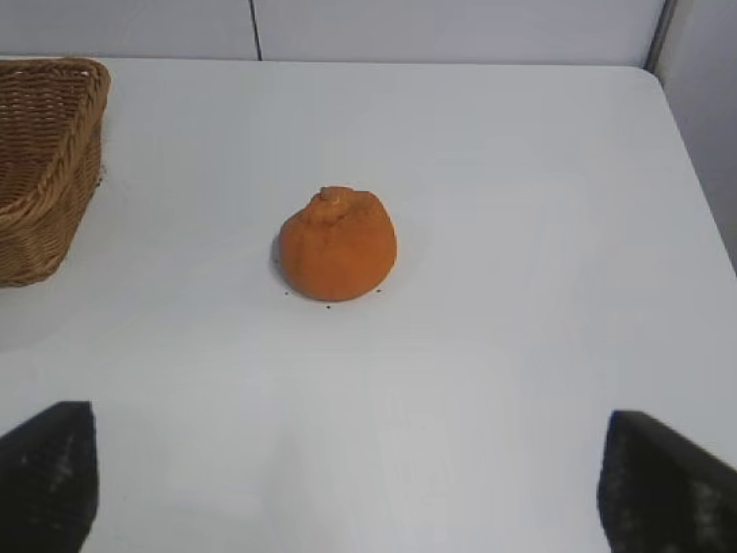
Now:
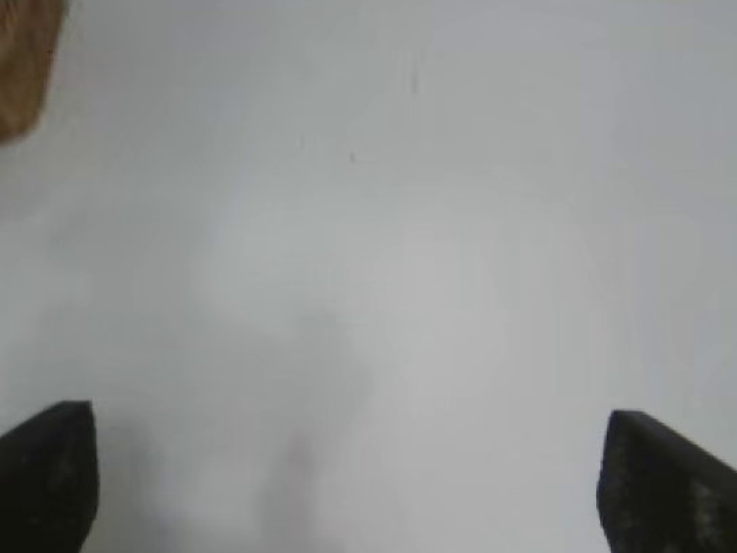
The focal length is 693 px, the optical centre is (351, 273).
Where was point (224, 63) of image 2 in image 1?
[229, 233]
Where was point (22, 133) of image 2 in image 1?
[42, 278]
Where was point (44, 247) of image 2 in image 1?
[46, 378]
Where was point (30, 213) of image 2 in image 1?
[39, 348]
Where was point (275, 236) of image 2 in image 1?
[260, 380]
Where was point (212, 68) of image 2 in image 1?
[218, 237]
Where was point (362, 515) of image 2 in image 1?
out of view
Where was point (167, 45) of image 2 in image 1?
[182, 217]
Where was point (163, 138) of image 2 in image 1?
[168, 291]
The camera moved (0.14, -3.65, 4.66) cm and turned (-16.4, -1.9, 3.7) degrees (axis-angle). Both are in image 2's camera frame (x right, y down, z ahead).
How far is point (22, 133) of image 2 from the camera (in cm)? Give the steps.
Same point in image 1: (42, 278)
Lens distortion: small
Without the rotation = (42, 278) rotated by (16.4, 1.9, -3.7) degrees = (53, 96)
Shift in y = 96 − 133 = -37 px
Pixels from centre = 96 − 273 = -177 px
Depth = (focal length × move down − pixels from centre × move ahead) / shift = (693 × (-3.65) − (-177) × 4.66) / (-37) = (-2529.45 − (-824.82)) / (-37) = -1704.63 / (-37) = 46.1 cm
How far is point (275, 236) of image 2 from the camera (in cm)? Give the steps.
Same point in image 1: (260, 380)
Lens distortion: small
Without the rotation = (260, 380) rotated by (16.4, 1.9, -3.7) degrees = (284, 185)
Shift in y = 185 − 236 = -51 px
Pixels from centre = 185 − 273 = -88 px
Depth = (focal length × move down − pixels from centre × move ahead) / shift = (693 × (-3.65) − (-88) × 4.66) / (-51) = (-2529.45 − (-410.08)) / (-51) = -2119.37 / (-51) = 41.6 cm
